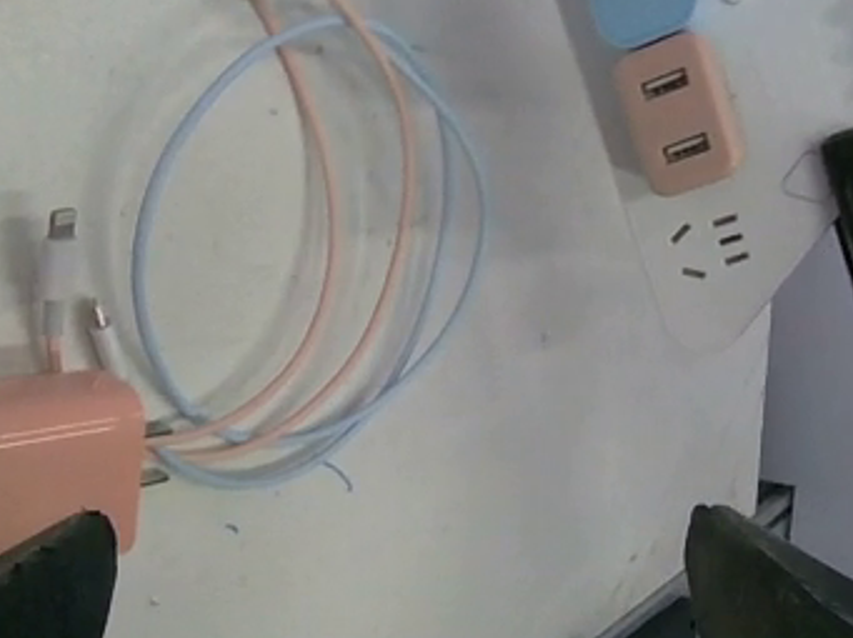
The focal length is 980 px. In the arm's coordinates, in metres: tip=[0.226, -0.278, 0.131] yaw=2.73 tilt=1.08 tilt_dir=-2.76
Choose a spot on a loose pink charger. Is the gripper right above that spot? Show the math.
Loose pink charger: pixel (18, 469)
Spot straight below the gripper: (66, 438)
Offset right in the image ~ -0.010 m
Offset up in the image ~ -0.004 m
Image right, in the arm's axes = (cos(yaw), sin(yaw)) = (cos(2.73), sin(2.73)) = (-0.916, 0.400)
Image up, in the arm's axes = (-sin(yaw), cos(yaw)) = (-0.400, -0.916)
Move = offset right * image right + offset up * image up = -0.010 * (-0.916, 0.400) + (-0.004) * (-0.400, -0.916) = (0.011, 0.000) m
Goal = tip + move = (0.226, -0.278) + (0.011, 0.000) = (0.237, -0.278) m
Length of the move = sqrt(0.011**2 + 0.000**2) = 0.011 m
Lined up (within 0.02 m)? 0.011 < 0.02, so yes
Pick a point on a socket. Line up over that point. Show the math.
Socket: pixel (816, 56)
Spot straight below the gripper: (66, 438)
Offset right in the image ~ 0.187 m
Offset up in the image ~ 0.092 m
Image right, in the arm's axes = (cos(yaw), sin(yaw)) = (cos(2.73), sin(2.73)) = (-0.916, 0.400)
Image up, in the arm's axes = (-sin(yaw), cos(yaw)) = (-0.400, -0.916)
Move = offset right * image right + offset up * image up = 0.187 * (-0.916, 0.400) + 0.092 * (-0.400, -0.916) = (-0.208, -0.009) m
Goal = tip + move = (0.226, -0.278) + (-0.208, -0.009) = (0.018, -0.287) m
Length of the move = sqrt((-0.208)**2 + (-0.009)**2) = 0.208 m
Lined up to begin with (within 0.02 m)? 0.208 >= 0.02, so no
